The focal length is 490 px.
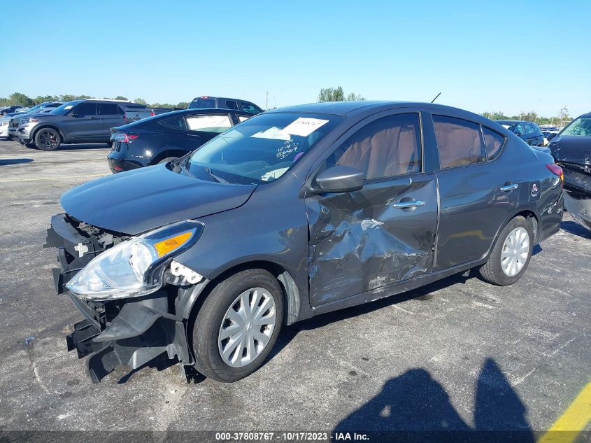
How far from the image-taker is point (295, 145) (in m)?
3.65

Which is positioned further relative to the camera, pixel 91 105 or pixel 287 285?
pixel 91 105

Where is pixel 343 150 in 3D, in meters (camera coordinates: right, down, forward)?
(0.35, -0.51, 3.55)

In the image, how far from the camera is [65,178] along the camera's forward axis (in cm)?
1072

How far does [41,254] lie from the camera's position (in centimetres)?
541

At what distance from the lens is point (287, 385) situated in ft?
10.2

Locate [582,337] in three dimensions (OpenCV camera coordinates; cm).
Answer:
(231, 93, 392)

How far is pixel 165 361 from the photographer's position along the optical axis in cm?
333

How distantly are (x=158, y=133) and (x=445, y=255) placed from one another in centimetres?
607

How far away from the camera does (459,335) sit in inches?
153

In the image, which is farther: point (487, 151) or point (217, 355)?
point (487, 151)

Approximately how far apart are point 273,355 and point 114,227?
4.68 feet

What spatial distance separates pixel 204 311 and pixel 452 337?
2.06 m

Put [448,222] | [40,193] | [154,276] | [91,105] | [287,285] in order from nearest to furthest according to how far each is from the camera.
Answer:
[154,276]
[287,285]
[448,222]
[40,193]
[91,105]

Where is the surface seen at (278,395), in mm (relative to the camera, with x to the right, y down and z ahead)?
(-104, 1075, 3008)

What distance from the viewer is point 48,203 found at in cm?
812

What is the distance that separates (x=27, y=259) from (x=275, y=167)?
10.9 ft

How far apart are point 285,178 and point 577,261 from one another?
4446 mm

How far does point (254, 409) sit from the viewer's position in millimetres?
2865

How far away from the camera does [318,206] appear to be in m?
3.30

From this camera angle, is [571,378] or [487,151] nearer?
[571,378]

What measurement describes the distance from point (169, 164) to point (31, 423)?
2.33 metres

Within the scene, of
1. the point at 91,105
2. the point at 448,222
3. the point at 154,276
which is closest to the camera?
the point at 154,276
